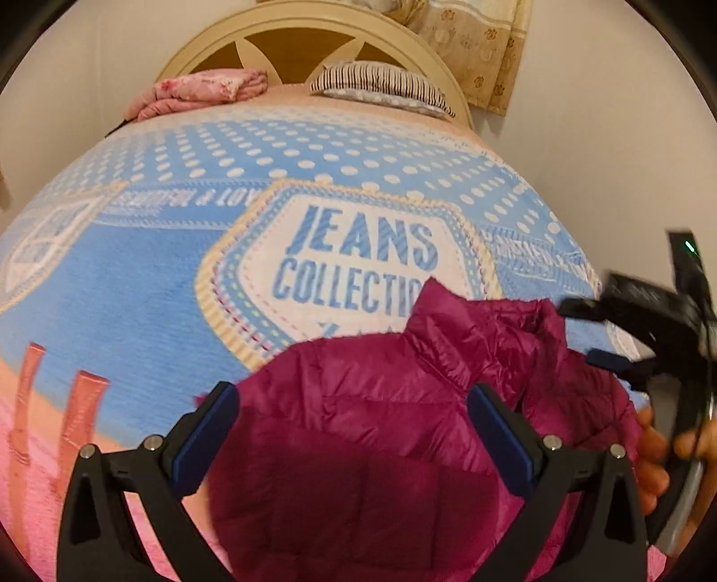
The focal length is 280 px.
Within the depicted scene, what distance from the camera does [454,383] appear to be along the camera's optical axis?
18.8 cm

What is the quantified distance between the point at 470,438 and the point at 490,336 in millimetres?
78

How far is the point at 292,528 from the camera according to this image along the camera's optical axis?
0.104 metres

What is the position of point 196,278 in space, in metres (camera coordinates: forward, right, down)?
(0.228, -0.145, -0.024)

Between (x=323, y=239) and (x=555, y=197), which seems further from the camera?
(x=555, y=197)

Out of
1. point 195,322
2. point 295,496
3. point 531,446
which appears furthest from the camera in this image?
point 195,322

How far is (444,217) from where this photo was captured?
35.5 centimetres

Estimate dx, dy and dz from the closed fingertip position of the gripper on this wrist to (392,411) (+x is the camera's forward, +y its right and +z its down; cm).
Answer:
(3.3, 2.6, 3.3)

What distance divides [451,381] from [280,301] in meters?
0.151

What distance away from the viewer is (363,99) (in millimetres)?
830

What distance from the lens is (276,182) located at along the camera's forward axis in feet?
1.153

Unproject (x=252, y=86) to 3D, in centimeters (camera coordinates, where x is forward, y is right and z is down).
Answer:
(76.3, -38.1, -84.4)

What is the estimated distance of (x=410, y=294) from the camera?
255mm

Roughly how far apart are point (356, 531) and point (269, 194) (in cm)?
36.1

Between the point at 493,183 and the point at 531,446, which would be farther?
the point at 493,183

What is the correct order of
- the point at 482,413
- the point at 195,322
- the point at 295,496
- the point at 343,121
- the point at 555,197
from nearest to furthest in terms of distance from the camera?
the point at 482,413 → the point at 295,496 → the point at 195,322 → the point at 343,121 → the point at 555,197

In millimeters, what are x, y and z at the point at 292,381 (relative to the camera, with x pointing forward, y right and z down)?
(157, -35, 47)

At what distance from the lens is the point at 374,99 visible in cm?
82.9

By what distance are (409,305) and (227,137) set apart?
1.720 ft

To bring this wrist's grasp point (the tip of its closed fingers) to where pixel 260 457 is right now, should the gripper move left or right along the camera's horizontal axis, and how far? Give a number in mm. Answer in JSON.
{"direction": "left", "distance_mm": 49}

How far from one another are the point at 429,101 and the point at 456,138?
0.329 metres

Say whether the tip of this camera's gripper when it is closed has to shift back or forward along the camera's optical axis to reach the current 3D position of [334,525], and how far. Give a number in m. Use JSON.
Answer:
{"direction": "back", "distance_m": 0.022}

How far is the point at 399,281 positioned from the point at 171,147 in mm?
563

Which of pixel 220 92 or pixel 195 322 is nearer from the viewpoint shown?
pixel 195 322

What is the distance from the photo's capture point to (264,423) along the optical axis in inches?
5.46

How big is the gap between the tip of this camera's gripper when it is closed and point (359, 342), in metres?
0.058

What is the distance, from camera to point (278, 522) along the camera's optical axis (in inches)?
4.12
